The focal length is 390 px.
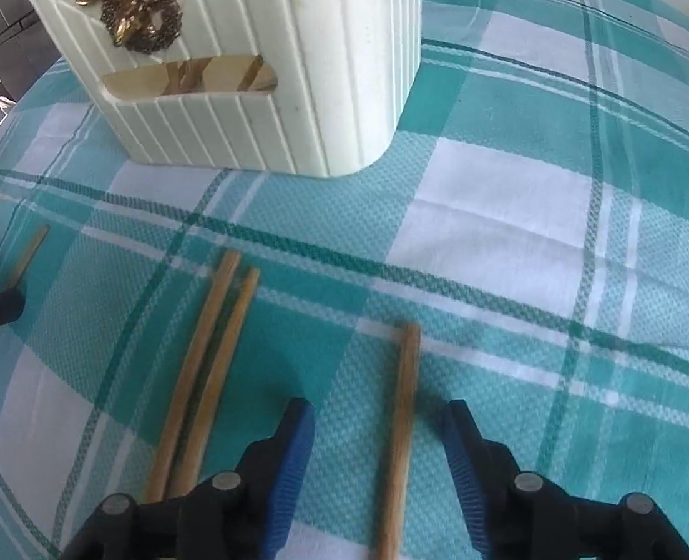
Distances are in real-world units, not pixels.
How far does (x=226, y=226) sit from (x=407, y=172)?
8.4 centimetres

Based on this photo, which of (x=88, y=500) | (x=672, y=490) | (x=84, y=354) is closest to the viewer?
(x=672, y=490)

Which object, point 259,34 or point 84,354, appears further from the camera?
point 84,354

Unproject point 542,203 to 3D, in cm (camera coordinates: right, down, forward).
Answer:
(8.7, -3.5, 15.1)

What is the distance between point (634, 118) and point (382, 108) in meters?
0.166

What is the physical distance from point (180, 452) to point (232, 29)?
148 millimetres

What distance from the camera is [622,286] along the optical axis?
0.129 meters

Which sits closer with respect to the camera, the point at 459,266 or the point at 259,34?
the point at 259,34

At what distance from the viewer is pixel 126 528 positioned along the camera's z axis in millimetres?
59

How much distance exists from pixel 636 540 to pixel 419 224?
5.25 inches

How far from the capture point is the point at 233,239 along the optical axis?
6.36 inches

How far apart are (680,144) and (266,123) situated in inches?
9.54

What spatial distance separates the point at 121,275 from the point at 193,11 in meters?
0.121

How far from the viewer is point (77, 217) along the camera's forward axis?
0.188 metres

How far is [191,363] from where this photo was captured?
0.136 m

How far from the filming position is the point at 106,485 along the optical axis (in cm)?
12.0

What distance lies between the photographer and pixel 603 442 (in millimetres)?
106

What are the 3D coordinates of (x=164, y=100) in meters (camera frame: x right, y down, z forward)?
(-0.081, -0.080, 0.143)

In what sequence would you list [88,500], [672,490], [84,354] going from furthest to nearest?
[84,354], [88,500], [672,490]

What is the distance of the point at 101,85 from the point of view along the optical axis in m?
0.139

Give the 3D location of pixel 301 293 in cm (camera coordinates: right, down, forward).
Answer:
(-1.6, 0.5, 14.6)

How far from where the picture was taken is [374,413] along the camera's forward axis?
123 mm

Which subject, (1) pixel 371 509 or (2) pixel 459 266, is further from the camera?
(2) pixel 459 266
